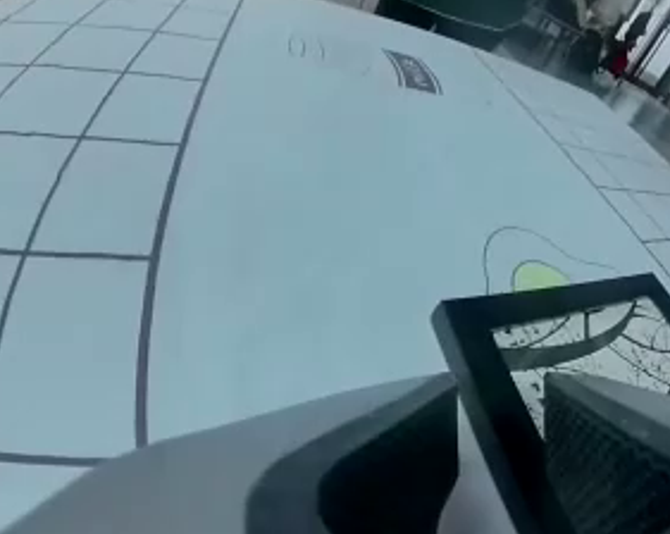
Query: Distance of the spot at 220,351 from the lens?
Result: ~12.3 centimetres
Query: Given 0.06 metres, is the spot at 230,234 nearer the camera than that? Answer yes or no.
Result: no
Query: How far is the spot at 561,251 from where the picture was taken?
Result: ~18.4 centimetres
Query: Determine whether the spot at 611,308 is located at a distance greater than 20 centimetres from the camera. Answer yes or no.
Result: no
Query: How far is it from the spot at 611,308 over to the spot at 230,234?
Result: ~17.9 centimetres
